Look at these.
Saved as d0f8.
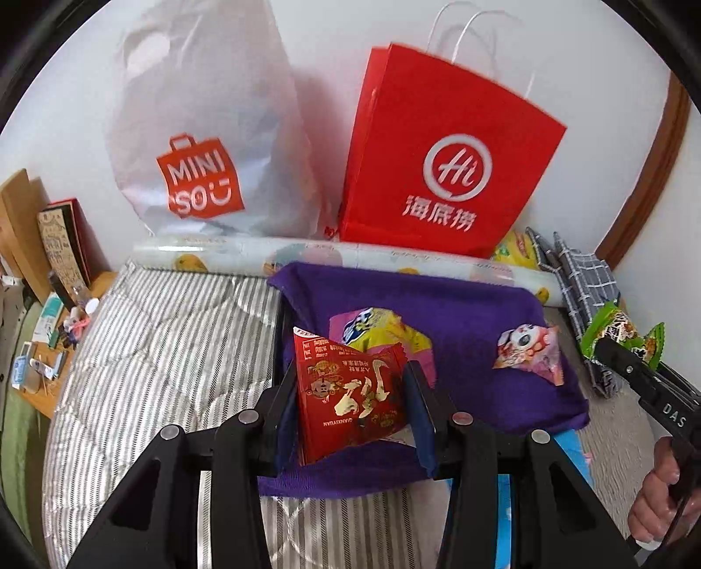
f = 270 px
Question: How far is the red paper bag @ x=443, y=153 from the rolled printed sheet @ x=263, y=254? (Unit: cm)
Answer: 22.4

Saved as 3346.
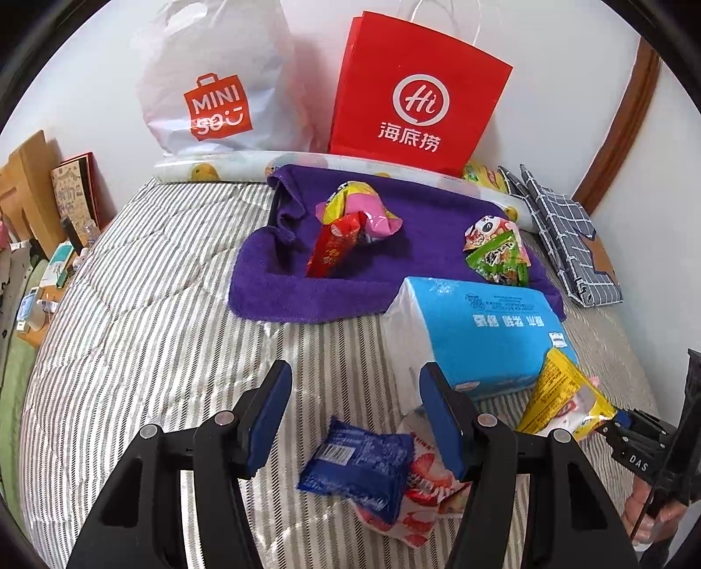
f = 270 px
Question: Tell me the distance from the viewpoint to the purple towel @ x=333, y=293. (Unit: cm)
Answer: 19.5

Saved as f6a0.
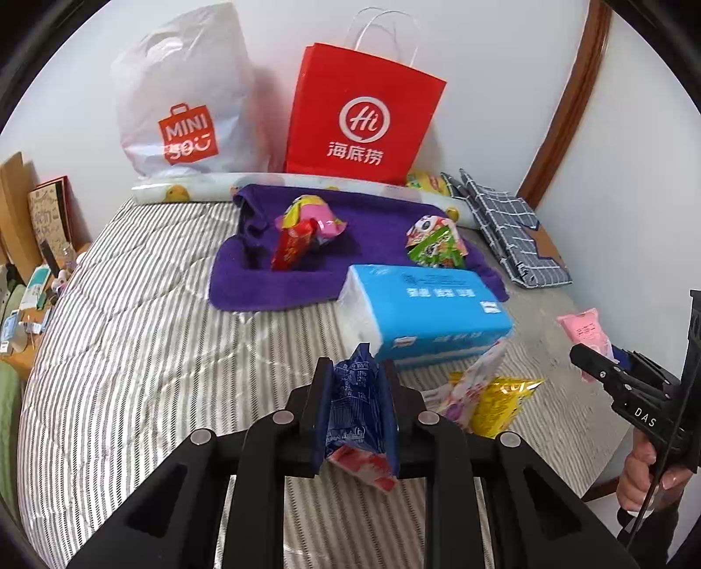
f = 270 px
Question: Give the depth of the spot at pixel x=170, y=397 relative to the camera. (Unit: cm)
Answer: 16.1

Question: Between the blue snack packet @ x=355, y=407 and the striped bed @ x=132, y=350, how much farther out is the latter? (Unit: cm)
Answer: 6.0

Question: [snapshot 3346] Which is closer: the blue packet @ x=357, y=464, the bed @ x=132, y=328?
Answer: blue packet

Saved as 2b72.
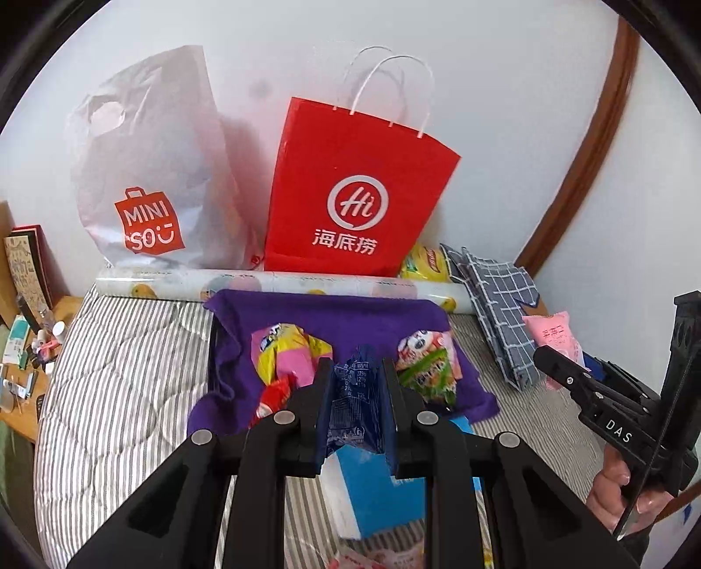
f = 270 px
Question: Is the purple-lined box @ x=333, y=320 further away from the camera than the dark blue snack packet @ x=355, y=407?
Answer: Yes.

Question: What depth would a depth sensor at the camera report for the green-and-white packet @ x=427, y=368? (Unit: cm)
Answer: 32.4

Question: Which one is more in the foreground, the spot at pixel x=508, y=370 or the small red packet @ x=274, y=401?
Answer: small red packet @ x=274, y=401

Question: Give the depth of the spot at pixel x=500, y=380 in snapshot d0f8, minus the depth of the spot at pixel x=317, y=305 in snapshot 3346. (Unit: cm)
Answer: 5.8

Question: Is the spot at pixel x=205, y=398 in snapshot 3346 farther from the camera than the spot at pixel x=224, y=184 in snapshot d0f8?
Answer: No.

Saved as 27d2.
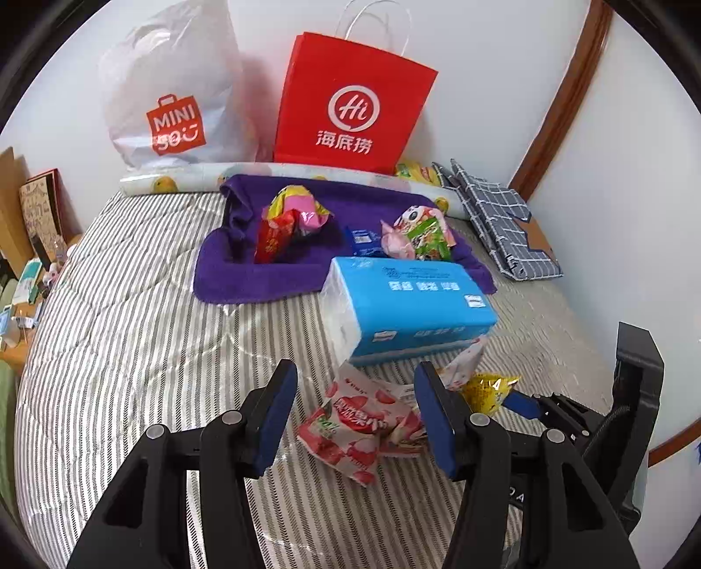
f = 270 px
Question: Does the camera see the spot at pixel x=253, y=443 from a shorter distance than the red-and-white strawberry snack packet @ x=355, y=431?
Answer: Yes.

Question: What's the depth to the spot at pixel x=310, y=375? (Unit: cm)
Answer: 21.5

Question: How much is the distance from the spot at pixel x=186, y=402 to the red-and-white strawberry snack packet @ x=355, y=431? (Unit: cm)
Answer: 12.8

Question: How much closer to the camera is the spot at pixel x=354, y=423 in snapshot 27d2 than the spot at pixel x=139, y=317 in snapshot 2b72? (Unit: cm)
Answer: 10.8

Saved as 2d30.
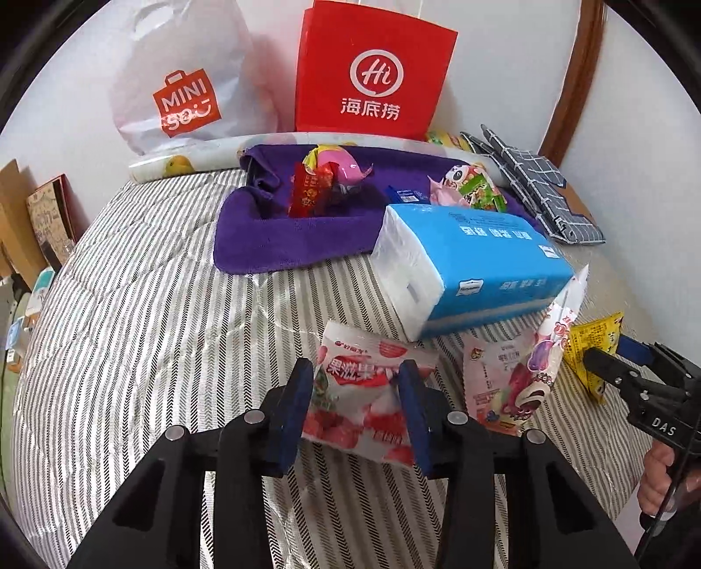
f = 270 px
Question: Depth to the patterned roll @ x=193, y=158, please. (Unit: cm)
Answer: 28.2

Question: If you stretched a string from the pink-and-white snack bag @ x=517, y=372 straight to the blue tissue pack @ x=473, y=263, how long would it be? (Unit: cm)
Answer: 6.8

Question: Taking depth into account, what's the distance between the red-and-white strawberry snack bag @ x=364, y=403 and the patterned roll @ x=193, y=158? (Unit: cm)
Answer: 36.7

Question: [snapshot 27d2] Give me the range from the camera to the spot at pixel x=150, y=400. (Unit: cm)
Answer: 15.2

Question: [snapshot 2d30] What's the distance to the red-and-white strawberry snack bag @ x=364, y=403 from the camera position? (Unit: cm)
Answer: 11.3

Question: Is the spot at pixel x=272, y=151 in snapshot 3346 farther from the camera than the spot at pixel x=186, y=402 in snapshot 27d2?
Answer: Yes.

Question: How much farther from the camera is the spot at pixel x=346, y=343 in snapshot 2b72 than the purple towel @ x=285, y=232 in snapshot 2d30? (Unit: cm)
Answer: 17.6

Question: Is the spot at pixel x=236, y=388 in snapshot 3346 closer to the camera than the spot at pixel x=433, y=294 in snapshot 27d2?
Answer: Yes.

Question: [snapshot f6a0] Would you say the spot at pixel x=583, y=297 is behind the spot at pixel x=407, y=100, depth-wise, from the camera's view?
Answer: Yes.

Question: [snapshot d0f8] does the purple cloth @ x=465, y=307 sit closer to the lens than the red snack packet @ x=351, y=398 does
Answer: No.

